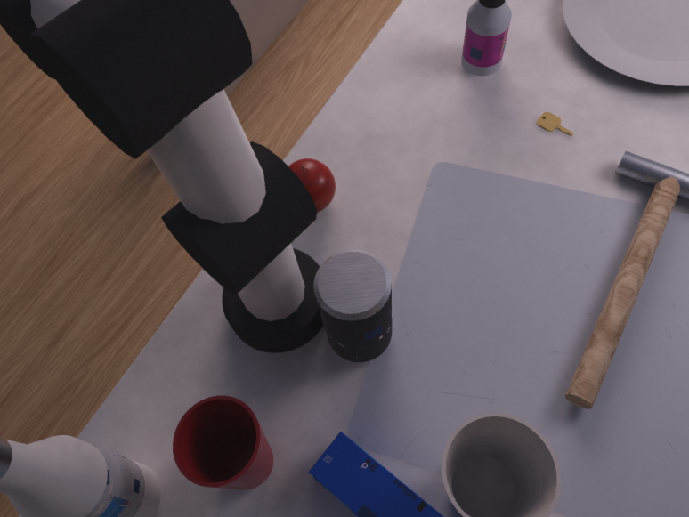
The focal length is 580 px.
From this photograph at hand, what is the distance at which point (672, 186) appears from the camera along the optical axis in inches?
24.43

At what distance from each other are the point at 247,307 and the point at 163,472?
0.17 m

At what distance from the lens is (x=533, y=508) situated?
1.470ft

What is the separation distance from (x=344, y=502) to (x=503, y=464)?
5.78 inches

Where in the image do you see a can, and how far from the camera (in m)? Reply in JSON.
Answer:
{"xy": [355, 304], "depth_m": 0.480}

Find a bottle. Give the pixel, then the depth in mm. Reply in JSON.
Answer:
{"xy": [486, 32], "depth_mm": 686}

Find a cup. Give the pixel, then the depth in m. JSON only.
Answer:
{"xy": [222, 445], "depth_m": 0.532}

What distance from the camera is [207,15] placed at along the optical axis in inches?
12.38

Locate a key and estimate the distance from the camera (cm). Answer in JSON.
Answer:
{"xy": [551, 123], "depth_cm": 70.0}

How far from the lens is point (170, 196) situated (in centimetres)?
166.1

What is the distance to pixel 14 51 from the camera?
199.7 cm

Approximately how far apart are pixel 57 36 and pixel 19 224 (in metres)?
1.57

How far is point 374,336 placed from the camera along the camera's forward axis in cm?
52.5

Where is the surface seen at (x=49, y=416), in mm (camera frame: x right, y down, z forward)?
(-705, 378, 1388)

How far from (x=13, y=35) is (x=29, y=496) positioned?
368 millimetres

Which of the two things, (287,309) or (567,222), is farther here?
(567,222)

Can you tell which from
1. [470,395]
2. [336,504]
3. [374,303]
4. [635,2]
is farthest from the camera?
[635,2]

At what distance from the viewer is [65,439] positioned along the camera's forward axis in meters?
0.42

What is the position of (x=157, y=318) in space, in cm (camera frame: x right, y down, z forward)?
(-47.9, 15.3, 148.6)

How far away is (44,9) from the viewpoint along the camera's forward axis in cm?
40.6

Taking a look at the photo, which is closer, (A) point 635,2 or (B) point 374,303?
(B) point 374,303
